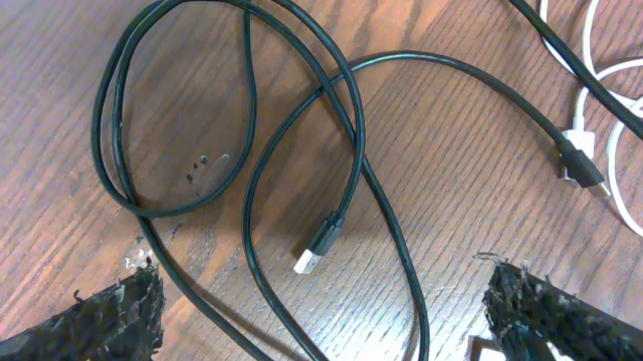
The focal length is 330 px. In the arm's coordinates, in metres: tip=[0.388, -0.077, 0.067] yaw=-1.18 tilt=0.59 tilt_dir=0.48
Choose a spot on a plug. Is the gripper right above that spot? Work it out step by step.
Plug: pixel (329, 232)
Going straight down, the gripper lands at: (327, 269)
Gap right in the picture ≈ 0.002 m
Gap up in the picture ≈ 0.020 m
Picture right, in the arm's axes = (cos(yaw), sin(yaw)) = (cos(-1.18), sin(-1.18)) = (0.381, -0.925)
Picture up, in the arm's axes = (-sin(yaw), cos(yaw)) = (0.925, 0.381)
Move = gap right × picture right + gap up × picture up = 0.002 × (0.381, -0.925) + 0.020 × (0.925, 0.381) = (0.019, 0.006) m
Goal = tip + move = (0.388, -0.077) + (0.019, 0.006) = (0.407, -0.071) m
Distance to move = √(0.019² + 0.006²) = 0.01992 m
Lined up (within 0.02 m)? 0.01992 < 0.02, so yes
